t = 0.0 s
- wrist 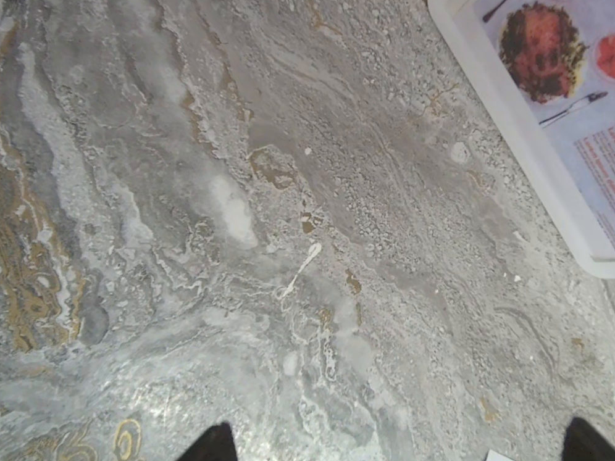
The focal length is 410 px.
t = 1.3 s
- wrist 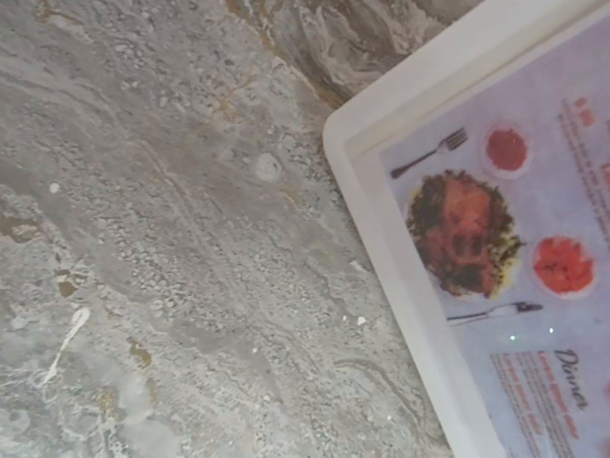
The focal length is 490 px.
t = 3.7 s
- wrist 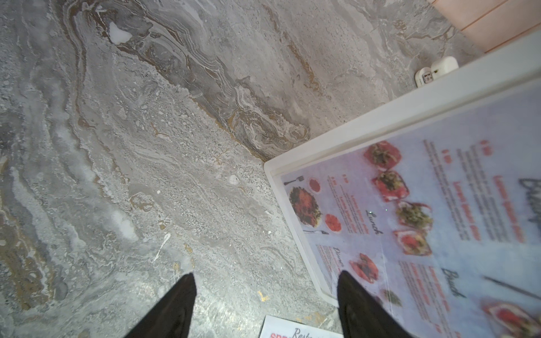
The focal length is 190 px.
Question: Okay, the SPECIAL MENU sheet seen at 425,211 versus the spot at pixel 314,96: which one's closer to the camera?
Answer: the SPECIAL MENU sheet seen at 425,211

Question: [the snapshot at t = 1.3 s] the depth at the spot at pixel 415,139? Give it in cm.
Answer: 17.0 centimetres

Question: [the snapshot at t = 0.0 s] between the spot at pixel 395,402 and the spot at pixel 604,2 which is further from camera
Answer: the spot at pixel 395,402

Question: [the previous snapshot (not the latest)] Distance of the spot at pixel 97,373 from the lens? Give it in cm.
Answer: 17.4 centimetres

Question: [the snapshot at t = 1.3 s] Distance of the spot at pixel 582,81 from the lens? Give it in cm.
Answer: 12.8 centimetres

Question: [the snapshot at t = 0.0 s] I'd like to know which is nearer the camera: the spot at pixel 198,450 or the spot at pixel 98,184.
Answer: the spot at pixel 198,450

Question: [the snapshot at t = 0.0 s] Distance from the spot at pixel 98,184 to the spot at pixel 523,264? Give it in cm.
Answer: 20.1 centimetres

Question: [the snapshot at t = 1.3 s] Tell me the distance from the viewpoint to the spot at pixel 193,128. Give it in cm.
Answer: 18.6 centimetres

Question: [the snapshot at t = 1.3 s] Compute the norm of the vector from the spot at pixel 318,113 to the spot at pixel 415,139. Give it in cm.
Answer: 4.6 centimetres

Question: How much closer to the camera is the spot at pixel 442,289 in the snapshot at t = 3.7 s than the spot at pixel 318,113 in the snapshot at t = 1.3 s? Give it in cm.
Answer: 9.0 centimetres

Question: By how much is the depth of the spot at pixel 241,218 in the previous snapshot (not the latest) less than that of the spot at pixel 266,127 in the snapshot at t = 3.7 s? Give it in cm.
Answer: 3.4 centimetres

